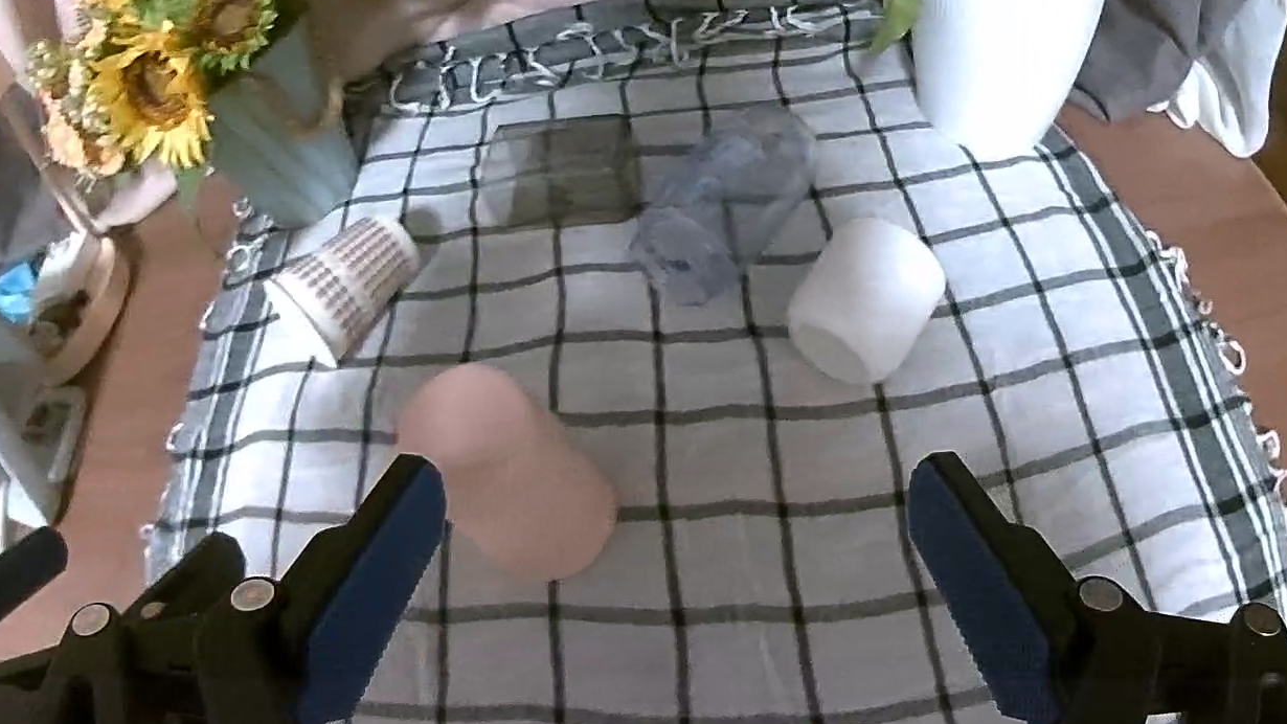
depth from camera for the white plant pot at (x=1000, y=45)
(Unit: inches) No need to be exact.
about 13in
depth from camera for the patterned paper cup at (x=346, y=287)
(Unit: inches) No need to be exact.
about 14in
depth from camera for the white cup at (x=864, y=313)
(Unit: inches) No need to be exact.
about 11in
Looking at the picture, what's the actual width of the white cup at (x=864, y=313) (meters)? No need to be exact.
about 0.06m
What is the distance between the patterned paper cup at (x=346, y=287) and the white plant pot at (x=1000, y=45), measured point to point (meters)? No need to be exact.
about 0.43m
